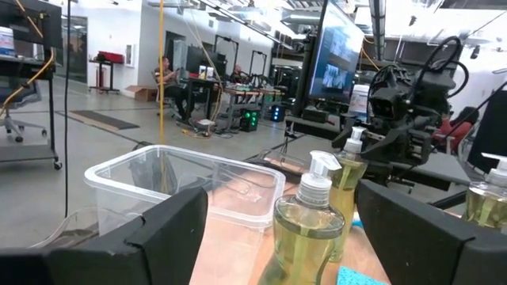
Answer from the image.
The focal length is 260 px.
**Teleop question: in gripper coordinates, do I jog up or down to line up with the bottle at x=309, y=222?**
Move down.

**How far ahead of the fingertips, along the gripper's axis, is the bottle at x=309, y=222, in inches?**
The bottle at x=309, y=222: 3.0 inches.

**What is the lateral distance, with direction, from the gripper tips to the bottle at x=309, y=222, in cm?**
That's 3.3 centimeters to the right.

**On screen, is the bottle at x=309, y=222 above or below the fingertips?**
The bottle at x=309, y=222 appears below the fingertips in the image.

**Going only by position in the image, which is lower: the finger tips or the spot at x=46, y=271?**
The spot at x=46, y=271 is lower in the image.

